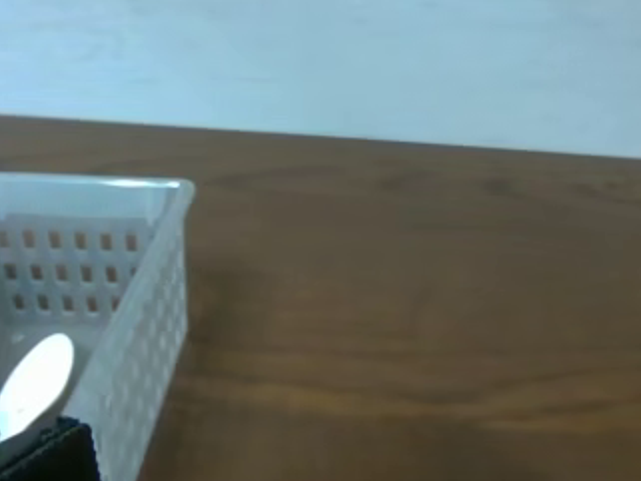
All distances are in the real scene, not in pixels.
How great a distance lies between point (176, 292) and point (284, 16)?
31.2 centimetres

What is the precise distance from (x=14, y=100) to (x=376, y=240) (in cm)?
39.1

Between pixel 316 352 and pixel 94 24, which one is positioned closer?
pixel 316 352

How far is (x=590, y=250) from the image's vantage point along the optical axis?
1.479ft

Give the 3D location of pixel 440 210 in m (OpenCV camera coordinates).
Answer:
(0.095, -0.023, 0.501)

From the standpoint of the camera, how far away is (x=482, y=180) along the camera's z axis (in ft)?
1.781

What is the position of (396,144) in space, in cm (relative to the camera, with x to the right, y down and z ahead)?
(7.3, -9.0, 60.5)

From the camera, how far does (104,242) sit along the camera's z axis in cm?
35.6

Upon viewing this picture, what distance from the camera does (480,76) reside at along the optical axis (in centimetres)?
56.8

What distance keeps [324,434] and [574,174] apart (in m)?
0.363

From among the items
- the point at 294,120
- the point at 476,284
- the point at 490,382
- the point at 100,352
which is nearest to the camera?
the point at 100,352

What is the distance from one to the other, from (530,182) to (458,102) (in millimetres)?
102

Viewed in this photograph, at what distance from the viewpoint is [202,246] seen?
45.4cm

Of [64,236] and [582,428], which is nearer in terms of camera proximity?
[582,428]

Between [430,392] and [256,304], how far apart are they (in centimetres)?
12.2

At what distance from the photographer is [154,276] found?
29.1 centimetres

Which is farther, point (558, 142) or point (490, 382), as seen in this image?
point (558, 142)

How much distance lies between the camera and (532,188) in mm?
533

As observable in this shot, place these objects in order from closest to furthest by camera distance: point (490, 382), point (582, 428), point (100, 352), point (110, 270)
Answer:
point (100, 352) < point (582, 428) < point (490, 382) < point (110, 270)

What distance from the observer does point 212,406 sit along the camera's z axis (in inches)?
13.02

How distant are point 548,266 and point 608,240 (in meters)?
0.068

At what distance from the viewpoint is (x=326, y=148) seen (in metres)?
0.593

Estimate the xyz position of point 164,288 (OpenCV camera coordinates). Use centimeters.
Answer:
(-7.3, 2.3, 32.0)
